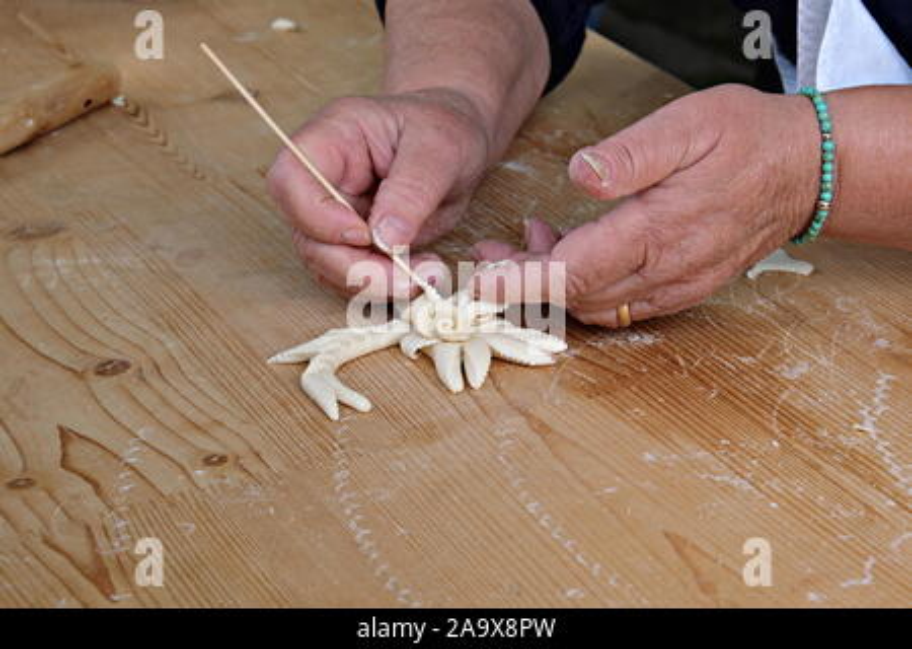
From the viewpoint of this photo, the beaded bracelet at pixel (823, 167) is 35 inches away.
Ranking the raw dough at pixel (430, 335) and point (515, 142) by depth, the farther comes out as point (515, 142).
From the look of it, the wooden skewer at pixel (315, 169) is 36 inches from the camera.
The vector from the raw dough at pixel (430, 335) to the beaded bracelet at pixel (823, 167) has a length of 8 inches.
Point (884, 165) is at a depth of 36 inches.
Point (833, 366) sits 36 inches from the camera.
Seen from the camera, point (598, 102) lies at a depth of 46 inches.
